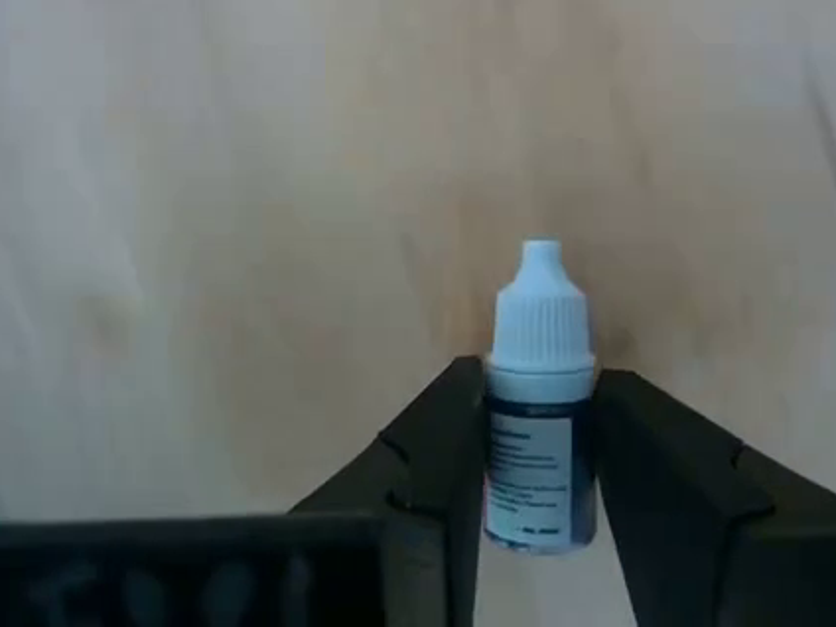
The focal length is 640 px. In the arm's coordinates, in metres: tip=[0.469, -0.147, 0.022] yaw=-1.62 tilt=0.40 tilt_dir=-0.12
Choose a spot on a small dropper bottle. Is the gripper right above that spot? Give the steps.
Small dropper bottle: pixel (539, 401)
Spot straight below the gripper: (547, 390)
Gap right in the picture ≈ -0.002 m
Gap up in the picture ≈ 0.000 m
Picture right, in the arm's axes = (cos(yaw), sin(yaw)) = (cos(-1.62), sin(-1.62)) = (-0.049, -0.999)
Picture up, in the arm's axes = (-sin(yaw), cos(yaw)) = (0.999, -0.049)
Move = gap right × picture right + gap up × picture up = -0.002 × (-0.049, -0.999) + 0.000 × (0.999, -0.049) = (0.000, 0.002) m
Target = tip + move = (0.469, -0.147) + (0.000, 0.002) = (0.469, -0.145) m
Length of the move = √(0.000² + 0.002²) = 0.002 m
Lined up (within 0.02 m)? 0.002 < 0.02, so yes
